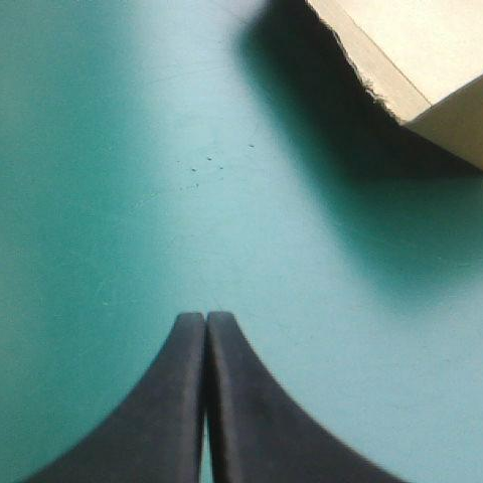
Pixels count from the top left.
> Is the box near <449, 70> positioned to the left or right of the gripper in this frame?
right
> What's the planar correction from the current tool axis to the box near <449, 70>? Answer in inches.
right 6.6 and up 1.7
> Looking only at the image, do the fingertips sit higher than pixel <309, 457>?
yes
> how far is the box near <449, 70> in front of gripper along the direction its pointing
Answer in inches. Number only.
9.8
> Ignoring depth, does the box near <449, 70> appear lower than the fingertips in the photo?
no
